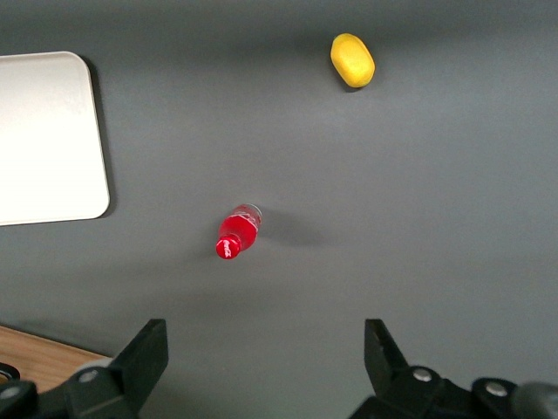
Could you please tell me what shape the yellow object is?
The yellow object is a rounded oval.
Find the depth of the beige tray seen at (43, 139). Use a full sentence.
The beige tray seen at (43, 139) appears at a camera distance of 55.9 centimeters.
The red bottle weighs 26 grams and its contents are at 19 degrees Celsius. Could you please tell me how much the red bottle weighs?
26 grams
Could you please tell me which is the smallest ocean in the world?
The Arctic Ocean
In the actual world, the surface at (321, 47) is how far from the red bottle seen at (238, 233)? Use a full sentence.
The distance separating the surface at (321, 47) and the red bottle seen at (238, 233) is roughly 33.3 centimeters.
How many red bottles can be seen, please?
Just one
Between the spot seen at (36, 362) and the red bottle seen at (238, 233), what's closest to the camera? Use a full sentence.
Of the spot seen at (36, 362) and the red bottle seen at (238, 233), nearest the camera position is the red bottle.
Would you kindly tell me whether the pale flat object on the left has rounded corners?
Yes, its visible corners are rounded.
